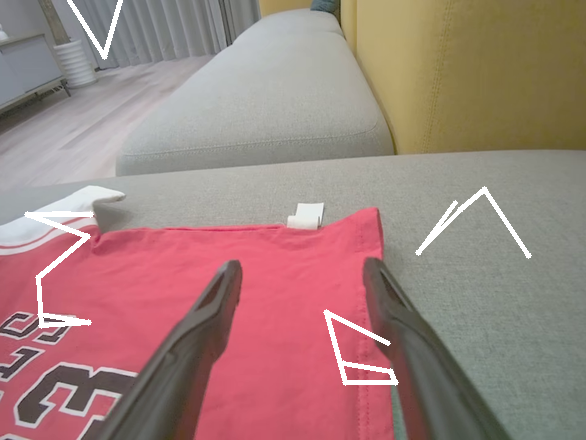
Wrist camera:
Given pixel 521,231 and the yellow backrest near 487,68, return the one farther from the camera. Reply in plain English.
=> The yellow backrest near 487,68, it's more distant.
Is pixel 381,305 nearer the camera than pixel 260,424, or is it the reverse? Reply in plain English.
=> Pretty sure it's pixel 381,305.
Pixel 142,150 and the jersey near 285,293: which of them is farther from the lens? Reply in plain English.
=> Probably pixel 142,150.
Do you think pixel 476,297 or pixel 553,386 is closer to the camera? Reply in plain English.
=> The nearer one is pixel 553,386.
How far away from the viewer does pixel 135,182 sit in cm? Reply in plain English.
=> Close to 41.0 cm.
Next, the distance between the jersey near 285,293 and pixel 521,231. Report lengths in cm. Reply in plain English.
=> roughly 19.8 cm
